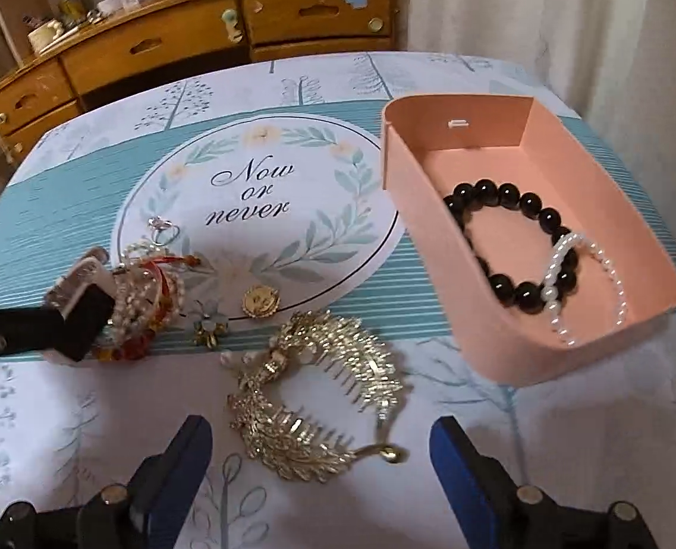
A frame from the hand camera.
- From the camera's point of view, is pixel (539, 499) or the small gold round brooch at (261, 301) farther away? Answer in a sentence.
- The small gold round brooch at (261, 301) is the more distant one.
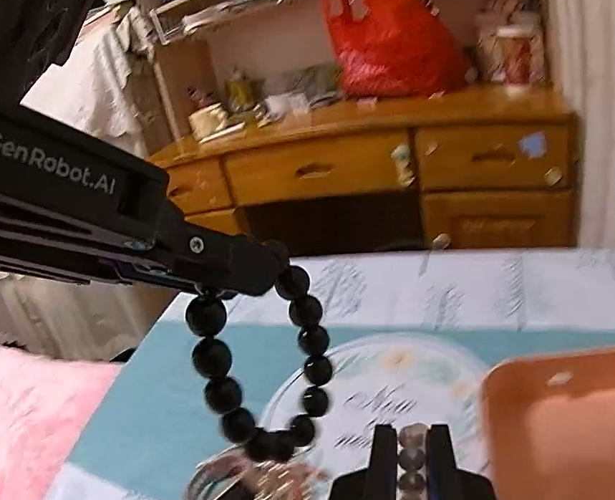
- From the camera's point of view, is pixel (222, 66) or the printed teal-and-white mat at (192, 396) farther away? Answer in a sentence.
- Pixel (222, 66) is the more distant one.
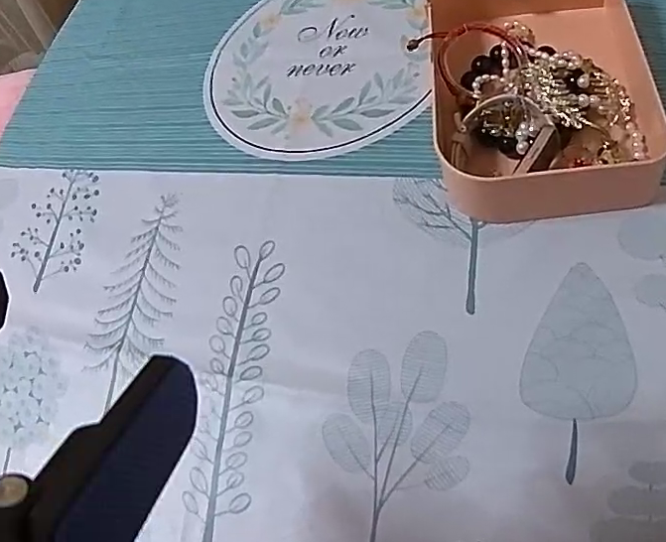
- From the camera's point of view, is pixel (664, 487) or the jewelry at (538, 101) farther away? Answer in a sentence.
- The jewelry at (538, 101) is the more distant one.
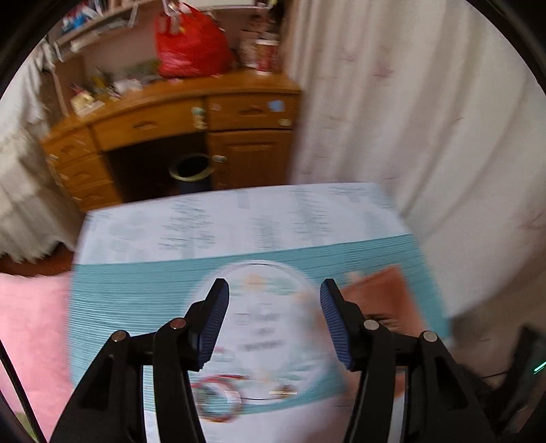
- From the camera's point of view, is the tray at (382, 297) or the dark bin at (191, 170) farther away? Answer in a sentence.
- The dark bin is the more distant one.
